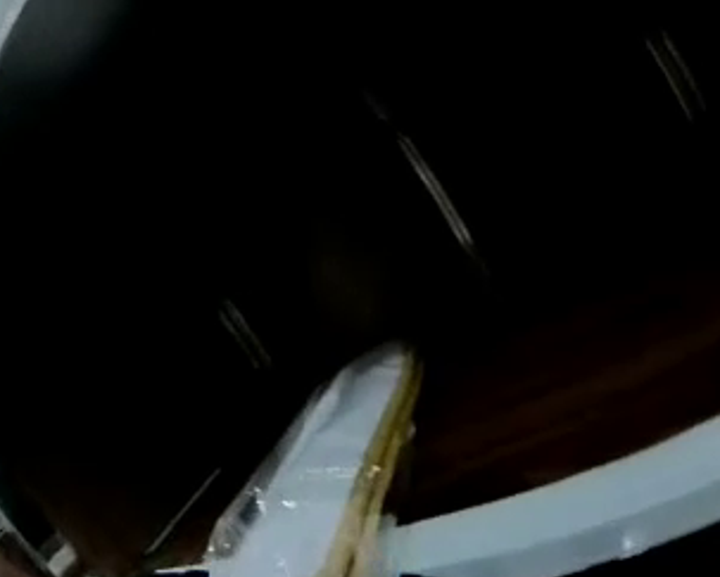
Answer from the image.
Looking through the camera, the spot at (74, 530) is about 19.7 centimeters away.
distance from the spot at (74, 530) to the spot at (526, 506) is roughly 34.0 centimeters
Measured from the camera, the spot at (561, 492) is 11.2 centimeters away.
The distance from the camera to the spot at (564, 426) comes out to 15.0 centimeters.
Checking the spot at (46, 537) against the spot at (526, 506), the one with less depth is the spot at (526, 506).
